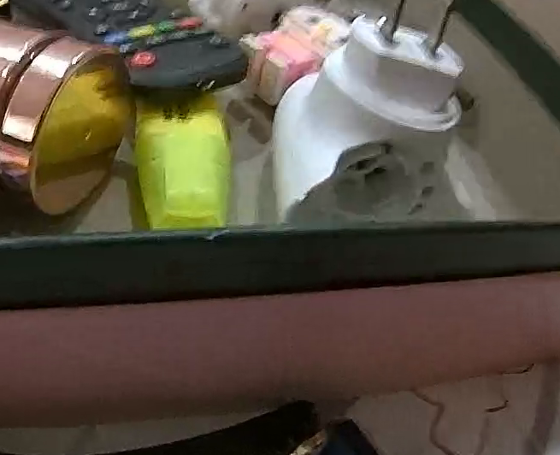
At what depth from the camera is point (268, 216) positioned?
146 mm

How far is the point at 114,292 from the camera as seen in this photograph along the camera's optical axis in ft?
0.224

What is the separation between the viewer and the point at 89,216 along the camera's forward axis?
13.1 cm

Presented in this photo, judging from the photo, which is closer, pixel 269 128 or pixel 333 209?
pixel 333 209

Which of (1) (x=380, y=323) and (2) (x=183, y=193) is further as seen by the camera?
(2) (x=183, y=193)

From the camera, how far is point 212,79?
0.149 meters

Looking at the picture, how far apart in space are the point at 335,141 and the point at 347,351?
50 millimetres

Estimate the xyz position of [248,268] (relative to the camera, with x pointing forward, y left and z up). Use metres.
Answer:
(0.073, 0.004, -0.006)

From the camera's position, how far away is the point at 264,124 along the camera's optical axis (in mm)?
173

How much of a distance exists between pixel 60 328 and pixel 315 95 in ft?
0.286

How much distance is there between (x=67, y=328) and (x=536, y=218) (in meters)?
0.159

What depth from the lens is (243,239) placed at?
0.069 metres

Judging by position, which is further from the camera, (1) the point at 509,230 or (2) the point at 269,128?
(2) the point at 269,128

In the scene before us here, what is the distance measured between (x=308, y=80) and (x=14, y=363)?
106mm

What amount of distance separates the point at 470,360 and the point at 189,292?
3.15 inches

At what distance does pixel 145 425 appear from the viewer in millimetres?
101

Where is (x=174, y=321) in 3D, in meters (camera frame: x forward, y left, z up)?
(0.075, 0.015, -0.014)

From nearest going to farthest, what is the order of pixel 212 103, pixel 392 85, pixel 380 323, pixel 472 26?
pixel 380 323
pixel 392 85
pixel 212 103
pixel 472 26

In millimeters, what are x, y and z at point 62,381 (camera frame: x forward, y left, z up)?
(81, 36, -26)

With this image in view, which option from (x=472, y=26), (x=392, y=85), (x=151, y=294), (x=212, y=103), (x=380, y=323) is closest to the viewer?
(x=151, y=294)

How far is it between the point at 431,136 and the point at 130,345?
8.4cm

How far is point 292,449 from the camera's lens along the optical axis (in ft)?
0.326

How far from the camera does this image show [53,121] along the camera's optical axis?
0.360ft
